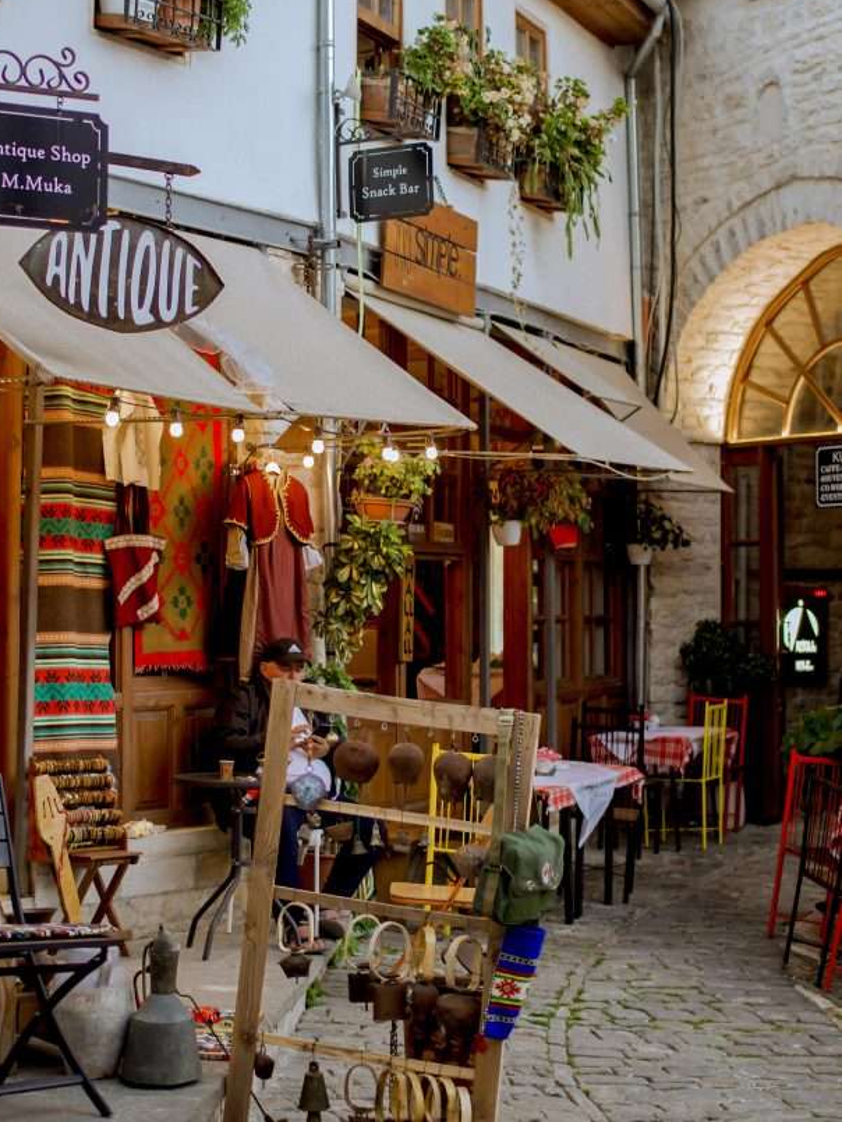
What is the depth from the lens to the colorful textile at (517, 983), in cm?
455.5
